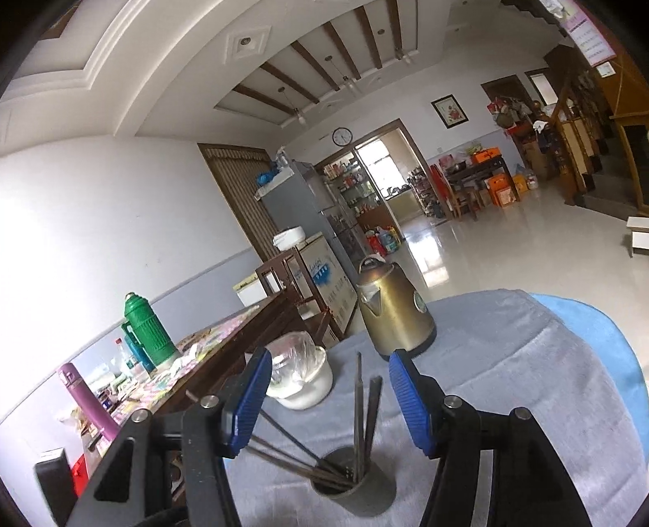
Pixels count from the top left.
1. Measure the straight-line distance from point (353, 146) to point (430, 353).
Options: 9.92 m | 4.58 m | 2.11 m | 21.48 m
4.58 m
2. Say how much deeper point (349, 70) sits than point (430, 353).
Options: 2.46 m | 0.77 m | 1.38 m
2.46 m
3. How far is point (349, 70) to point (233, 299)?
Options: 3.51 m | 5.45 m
3.51 m
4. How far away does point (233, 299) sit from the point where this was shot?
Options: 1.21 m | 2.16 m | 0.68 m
2.16 m
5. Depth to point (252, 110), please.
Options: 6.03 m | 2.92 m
2.92 m
